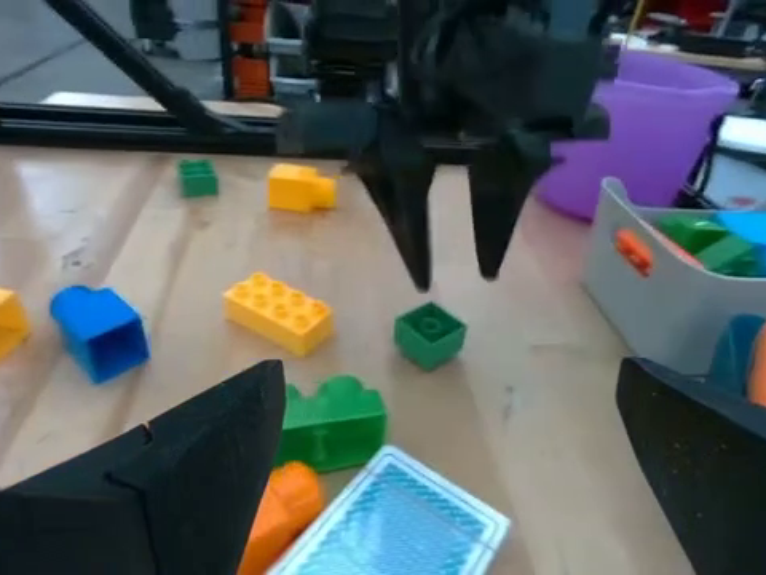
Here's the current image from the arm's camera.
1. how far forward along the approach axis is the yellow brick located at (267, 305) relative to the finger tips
Something like 7.7in.
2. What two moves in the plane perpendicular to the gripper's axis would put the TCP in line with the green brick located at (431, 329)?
Move the gripper 0.3in to the right and 3.2in down.
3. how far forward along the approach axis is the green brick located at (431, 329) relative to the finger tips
Something like 7.7in.
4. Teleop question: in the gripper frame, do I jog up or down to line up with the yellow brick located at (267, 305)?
Shift down.
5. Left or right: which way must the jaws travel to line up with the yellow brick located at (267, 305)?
From what I can see, left.
